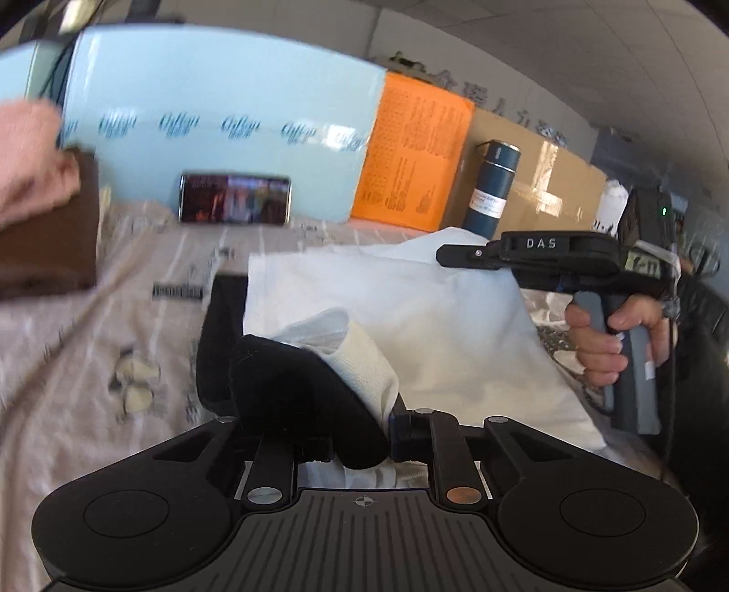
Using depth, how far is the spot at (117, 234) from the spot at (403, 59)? around 399.5 centimetres
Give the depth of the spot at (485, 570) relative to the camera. around 4.0 centimetres
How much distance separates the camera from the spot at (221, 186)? around 40.5 centimetres
